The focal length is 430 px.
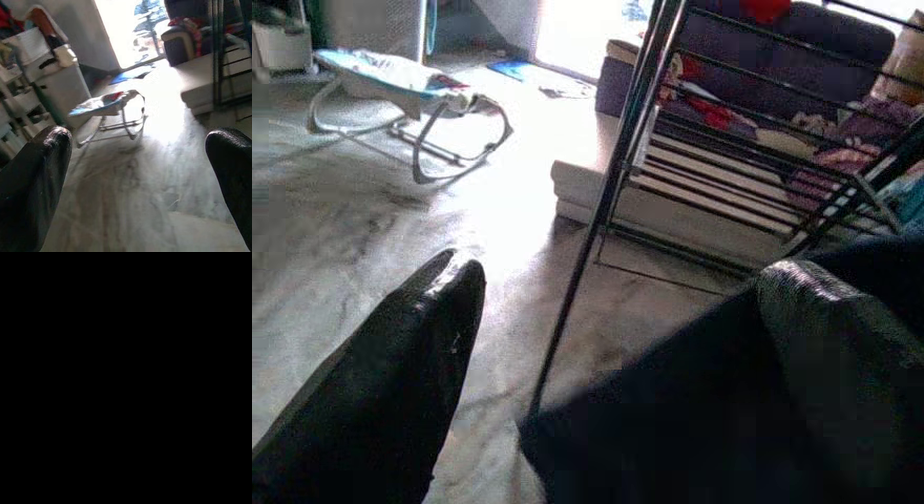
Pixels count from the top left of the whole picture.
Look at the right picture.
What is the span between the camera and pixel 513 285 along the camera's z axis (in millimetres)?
1145

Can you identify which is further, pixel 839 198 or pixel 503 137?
pixel 503 137

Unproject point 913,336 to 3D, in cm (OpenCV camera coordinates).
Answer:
(5.2, 1.4, 6.7)

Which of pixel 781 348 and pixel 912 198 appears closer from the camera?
pixel 781 348

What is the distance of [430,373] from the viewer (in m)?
0.069

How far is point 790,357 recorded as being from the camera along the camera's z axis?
89 millimetres

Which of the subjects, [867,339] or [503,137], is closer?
[867,339]

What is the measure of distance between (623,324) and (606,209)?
0.522m

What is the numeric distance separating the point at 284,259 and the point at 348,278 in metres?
0.157

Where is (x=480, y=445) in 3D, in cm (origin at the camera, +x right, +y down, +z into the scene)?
(-20.1, 37.4, 80.2)

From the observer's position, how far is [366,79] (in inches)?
45.71

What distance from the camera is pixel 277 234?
1067 millimetres

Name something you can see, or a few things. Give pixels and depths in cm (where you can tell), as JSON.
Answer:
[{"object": "baby bouncer", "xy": [409, 88], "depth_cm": 120.8}, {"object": "black metal drying rack", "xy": [746, 156]}]

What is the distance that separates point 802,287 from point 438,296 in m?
0.071

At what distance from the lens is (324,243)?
108.5 cm

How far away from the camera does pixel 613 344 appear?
1.072 metres

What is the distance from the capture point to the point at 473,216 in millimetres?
1341
